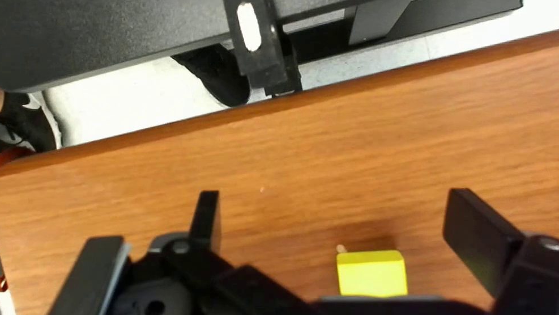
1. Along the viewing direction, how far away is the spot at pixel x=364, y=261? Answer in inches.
7.3 inches from the camera.
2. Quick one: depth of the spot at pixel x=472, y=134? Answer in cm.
19.0 centimetres.
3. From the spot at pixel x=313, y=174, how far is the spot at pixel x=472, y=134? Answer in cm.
The distance is about 7.3 centimetres.
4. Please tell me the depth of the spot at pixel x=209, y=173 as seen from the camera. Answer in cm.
It's roughly 20.8 centimetres from the lens.
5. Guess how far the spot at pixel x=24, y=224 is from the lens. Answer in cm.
The spot at pixel x=24, y=224 sits about 22.4 centimetres away.
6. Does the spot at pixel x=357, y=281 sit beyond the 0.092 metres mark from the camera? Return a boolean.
true
